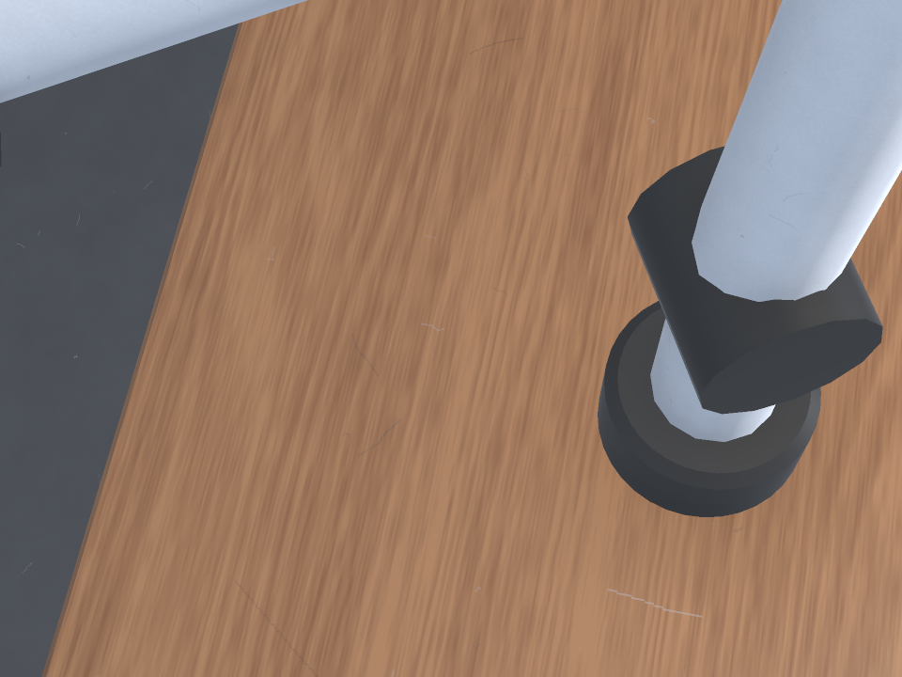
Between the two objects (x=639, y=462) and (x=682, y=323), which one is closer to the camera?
(x=682, y=323)

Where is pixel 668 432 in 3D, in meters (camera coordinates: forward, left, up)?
(0.518, -0.069, -0.030)

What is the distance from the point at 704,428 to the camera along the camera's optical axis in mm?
509

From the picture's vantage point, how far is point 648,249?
457mm

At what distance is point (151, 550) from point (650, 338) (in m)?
0.178

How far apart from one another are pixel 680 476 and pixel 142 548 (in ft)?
0.584

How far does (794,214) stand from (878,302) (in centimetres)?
20.0

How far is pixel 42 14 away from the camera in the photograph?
29.9 cm

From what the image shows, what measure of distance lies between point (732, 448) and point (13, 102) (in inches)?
50.34

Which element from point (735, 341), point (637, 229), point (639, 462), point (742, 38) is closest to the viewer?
point (735, 341)

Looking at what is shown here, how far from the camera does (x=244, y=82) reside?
2.020 ft

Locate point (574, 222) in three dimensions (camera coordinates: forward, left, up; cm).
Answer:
(59.0, -4.5, 4.2)

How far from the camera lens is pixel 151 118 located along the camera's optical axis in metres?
1.638

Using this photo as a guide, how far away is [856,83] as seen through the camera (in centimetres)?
34.1

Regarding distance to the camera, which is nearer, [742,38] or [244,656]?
[244,656]

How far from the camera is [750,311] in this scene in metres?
0.428

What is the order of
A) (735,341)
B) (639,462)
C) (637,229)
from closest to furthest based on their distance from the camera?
(735,341)
(637,229)
(639,462)

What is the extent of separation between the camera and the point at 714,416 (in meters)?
0.499

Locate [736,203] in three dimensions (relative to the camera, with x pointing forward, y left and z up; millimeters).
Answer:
(403, -70, 33)

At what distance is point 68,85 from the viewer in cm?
165.5

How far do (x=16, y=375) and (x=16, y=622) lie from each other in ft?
0.776

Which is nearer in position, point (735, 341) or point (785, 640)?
point (735, 341)

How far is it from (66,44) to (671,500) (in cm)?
28.9
